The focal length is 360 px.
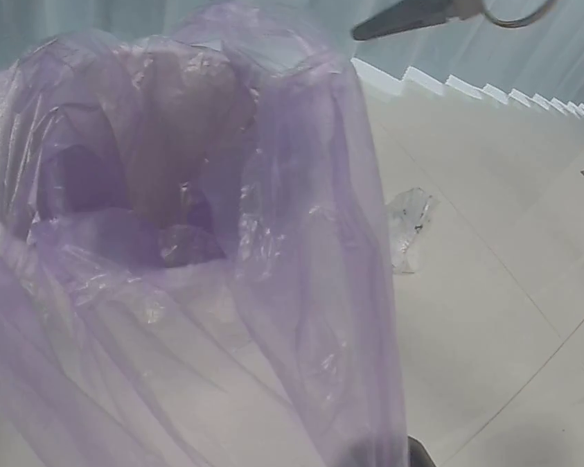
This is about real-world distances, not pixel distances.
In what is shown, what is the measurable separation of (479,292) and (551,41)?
3.815 ft

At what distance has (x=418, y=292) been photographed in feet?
1.58

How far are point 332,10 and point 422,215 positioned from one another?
0.53 metres

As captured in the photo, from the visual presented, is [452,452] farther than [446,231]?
No

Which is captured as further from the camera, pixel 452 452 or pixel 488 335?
pixel 488 335

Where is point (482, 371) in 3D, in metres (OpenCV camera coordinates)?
(0.250, 0.187, 0.413)

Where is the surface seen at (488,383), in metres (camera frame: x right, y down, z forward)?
(0.253, 0.200, 0.401)

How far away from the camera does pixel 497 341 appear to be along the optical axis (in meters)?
0.45

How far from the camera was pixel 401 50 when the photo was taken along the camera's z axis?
2.755 ft

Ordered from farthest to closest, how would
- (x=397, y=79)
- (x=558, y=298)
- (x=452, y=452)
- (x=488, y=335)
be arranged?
(x=397, y=79) → (x=558, y=298) → (x=488, y=335) → (x=452, y=452)

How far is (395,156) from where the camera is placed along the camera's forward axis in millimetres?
697

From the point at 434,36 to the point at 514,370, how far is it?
92.2 centimetres

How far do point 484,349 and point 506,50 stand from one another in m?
1.06

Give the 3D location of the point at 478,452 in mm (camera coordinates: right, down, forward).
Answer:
(210, 261, 338)

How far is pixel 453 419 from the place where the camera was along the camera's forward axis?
1.191 feet

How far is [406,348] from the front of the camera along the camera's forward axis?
420 mm

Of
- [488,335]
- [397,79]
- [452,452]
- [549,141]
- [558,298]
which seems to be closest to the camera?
[452,452]

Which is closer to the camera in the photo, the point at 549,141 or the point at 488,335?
the point at 488,335

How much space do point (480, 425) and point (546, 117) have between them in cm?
141.4

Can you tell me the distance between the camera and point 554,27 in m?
0.96

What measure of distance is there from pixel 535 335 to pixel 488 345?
4.36 inches

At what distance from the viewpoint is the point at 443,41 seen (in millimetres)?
910

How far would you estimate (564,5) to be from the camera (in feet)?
2.93
